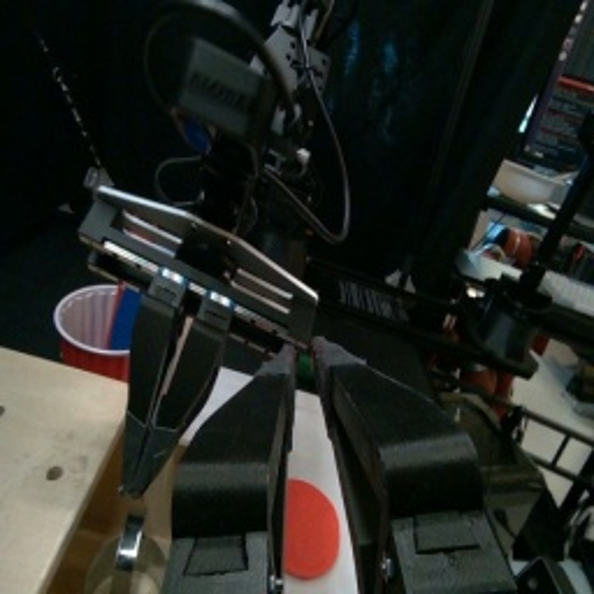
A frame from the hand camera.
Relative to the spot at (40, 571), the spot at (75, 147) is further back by 56.9 centimetres.
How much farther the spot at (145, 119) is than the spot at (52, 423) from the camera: 56.9 centimetres.
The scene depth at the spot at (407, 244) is 81.8 centimetres.
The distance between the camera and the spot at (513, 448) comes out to 86.3 centimetres.
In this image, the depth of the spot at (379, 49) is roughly 72.9 centimetres.
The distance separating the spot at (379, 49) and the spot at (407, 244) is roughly 31.1 centimetres.
